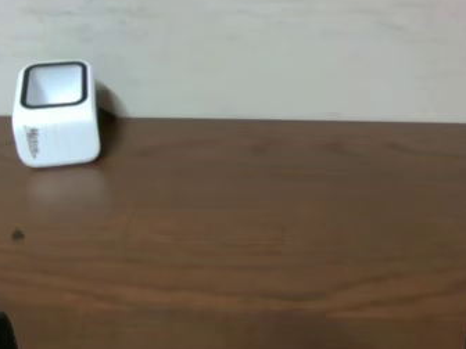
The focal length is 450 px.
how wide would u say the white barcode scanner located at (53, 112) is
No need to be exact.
8 centimeters.
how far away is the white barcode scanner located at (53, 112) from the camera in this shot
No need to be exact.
47 centimeters.
